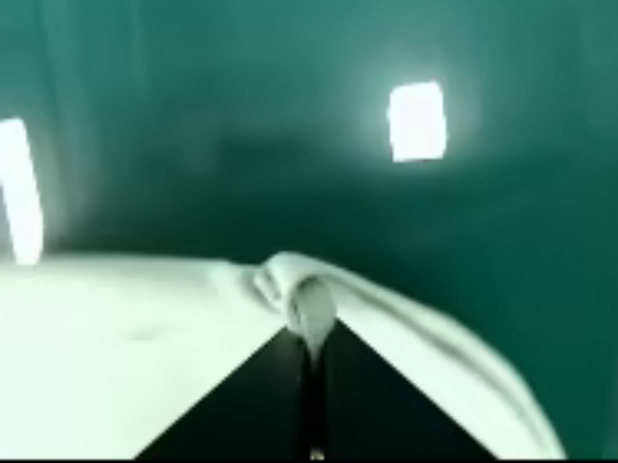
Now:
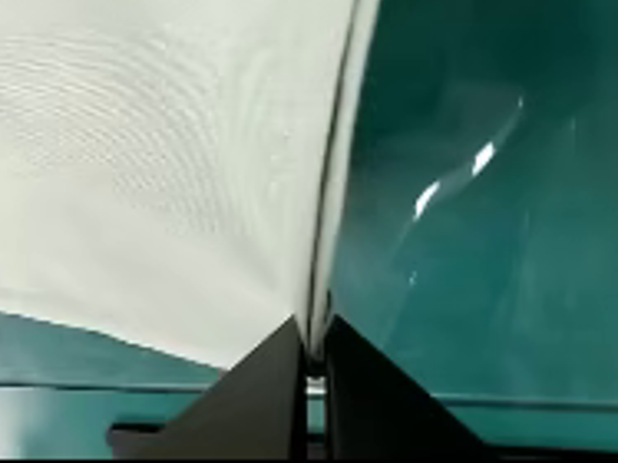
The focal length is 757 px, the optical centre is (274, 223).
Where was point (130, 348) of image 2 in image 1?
out of view
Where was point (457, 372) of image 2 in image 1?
out of view
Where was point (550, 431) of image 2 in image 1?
out of view
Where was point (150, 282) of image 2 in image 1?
out of view
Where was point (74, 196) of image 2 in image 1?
out of view
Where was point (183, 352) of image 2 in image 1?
out of view
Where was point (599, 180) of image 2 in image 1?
out of view
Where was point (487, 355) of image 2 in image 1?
out of view
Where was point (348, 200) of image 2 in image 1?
out of view
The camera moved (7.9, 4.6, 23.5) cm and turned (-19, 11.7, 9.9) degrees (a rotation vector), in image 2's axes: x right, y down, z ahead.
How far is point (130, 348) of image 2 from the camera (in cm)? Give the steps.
Same point in image 1: out of view, so can't triangulate
Depth ≈ 34.4 cm
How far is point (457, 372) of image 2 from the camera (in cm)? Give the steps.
Same point in image 1: out of view, so can't triangulate
Depth ≈ 30.2 cm
